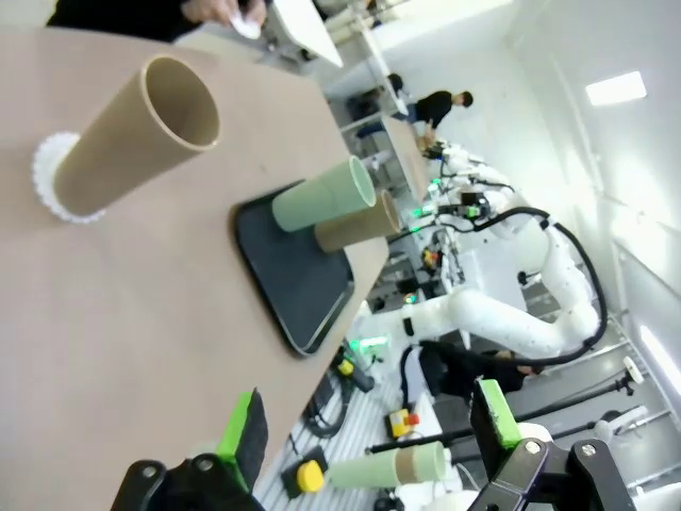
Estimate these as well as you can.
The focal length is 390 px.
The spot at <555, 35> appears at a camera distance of 119 in.
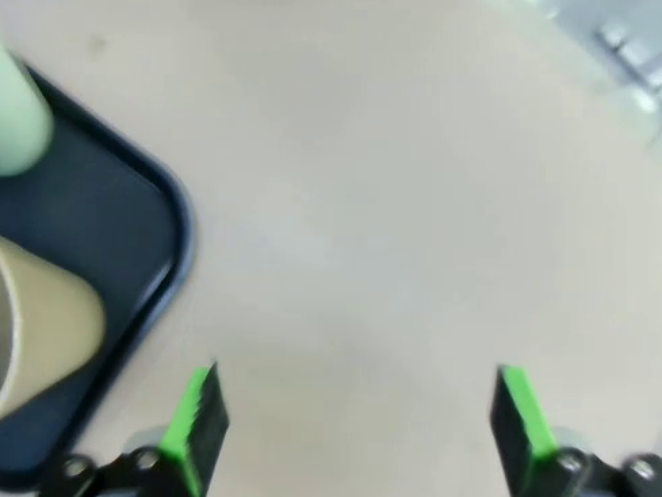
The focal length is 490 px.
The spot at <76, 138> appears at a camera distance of 12 in.
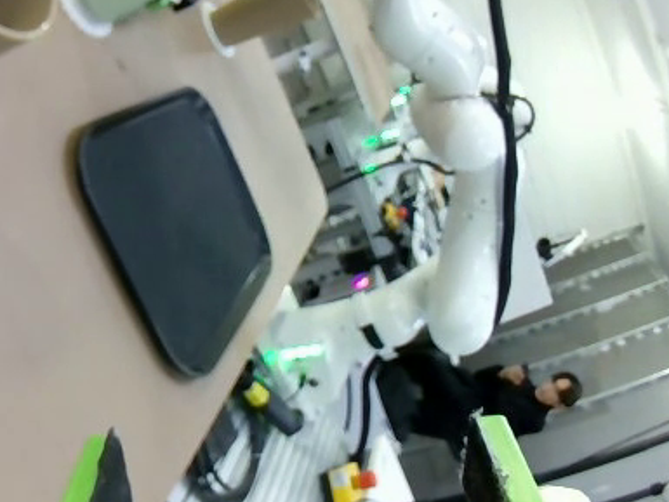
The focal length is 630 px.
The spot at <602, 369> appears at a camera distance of 171 in.
